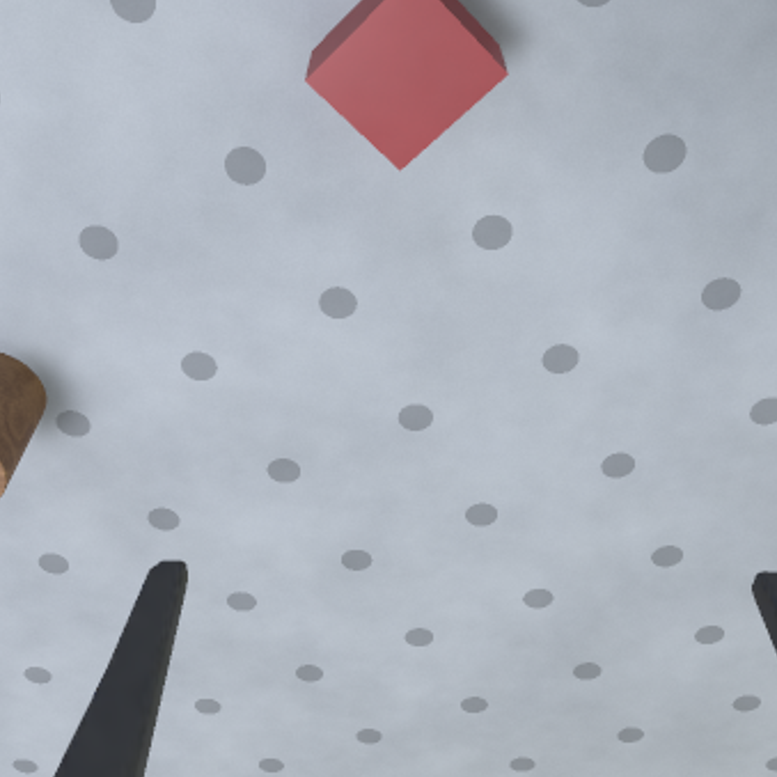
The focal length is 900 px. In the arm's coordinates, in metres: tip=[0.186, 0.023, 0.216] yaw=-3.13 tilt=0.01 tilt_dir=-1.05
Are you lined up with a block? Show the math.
Block: pixel (406, 63)
Where the gripper would land: (422, 51)
Gap right in the picture: about -0.004 m
Gap up in the picture: about -0.003 m
Picture right, in the arm's axes = (cos(yaw), sin(yaw)) = (cos(-3.13), sin(-3.13)) = (-1.000, -0.012)
Picture up, in the arm's axes = (-sin(yaw), cos(yaw)) = (0.012, -1.000)
Move = gap right * picture right + gap up * picture up = -0.004 * (-1.000, -0.012) + (-0.003) * (0.012, -1.000) = (0.004, 0.003) m
Target = tip + move = (0.186, 0.023) + (0.004, 0.003) = (0.190, 0.026) m
Length of the move = sqrt(0.004^2 + 0.003^2) = 0.005 m
Lined up (within 0.02 m)? 0.005 < 0.02, so yes
